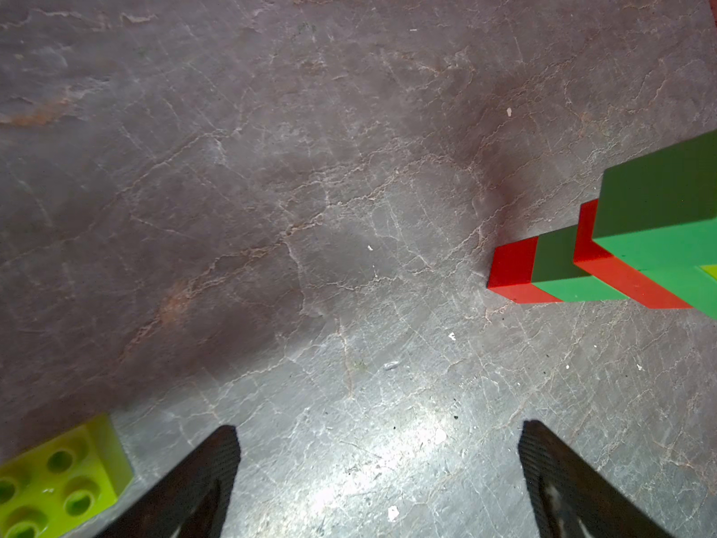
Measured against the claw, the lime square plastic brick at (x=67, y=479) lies left.
